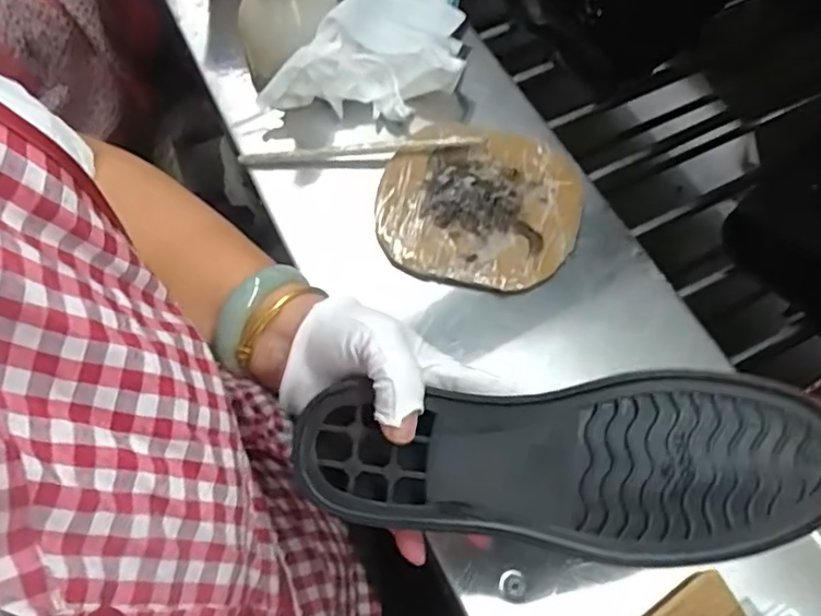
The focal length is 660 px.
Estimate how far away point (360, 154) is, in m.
0.525
